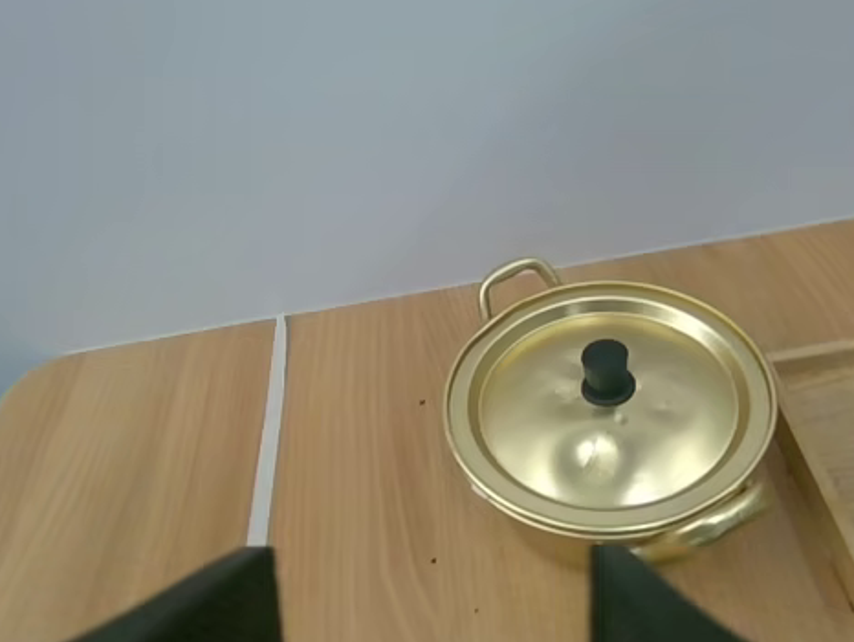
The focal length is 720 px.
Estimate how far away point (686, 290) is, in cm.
52.5
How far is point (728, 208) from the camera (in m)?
0.537
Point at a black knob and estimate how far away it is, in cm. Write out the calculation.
Location: (605, 373)
Edge pixels: (608, 340), (608, 406)
Apparent span = 406 - 340 = 66 px
Actual span: about 3.3 cm
Distance = focal length * actual span / apparent span = 720 * 3.3 / 66 = 36.0 cm
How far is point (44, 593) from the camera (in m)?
0.414
